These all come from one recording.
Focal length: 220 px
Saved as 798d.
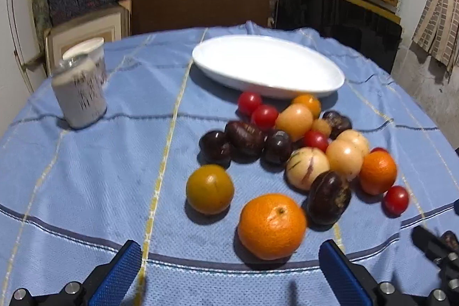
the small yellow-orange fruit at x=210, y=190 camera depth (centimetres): 15.2
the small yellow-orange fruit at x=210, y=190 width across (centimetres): 3.6
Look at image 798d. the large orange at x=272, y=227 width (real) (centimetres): 4.5
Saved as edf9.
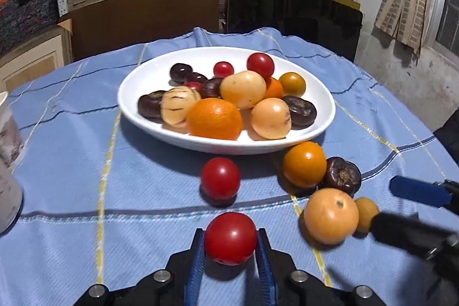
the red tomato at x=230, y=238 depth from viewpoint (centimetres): 10.9
